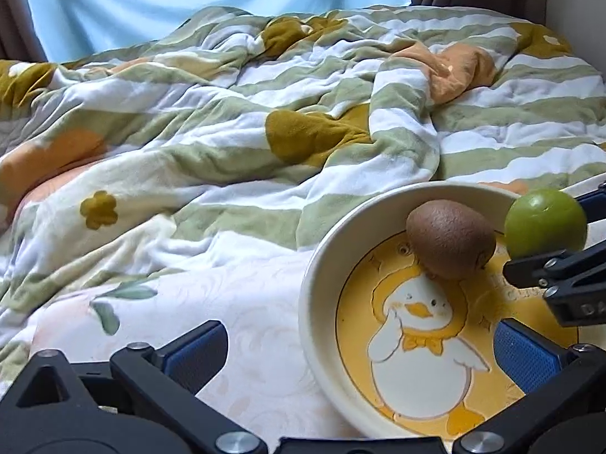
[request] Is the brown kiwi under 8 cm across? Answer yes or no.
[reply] Yes
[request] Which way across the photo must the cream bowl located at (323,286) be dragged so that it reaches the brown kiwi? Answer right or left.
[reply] Right
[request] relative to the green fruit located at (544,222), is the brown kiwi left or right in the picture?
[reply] Left
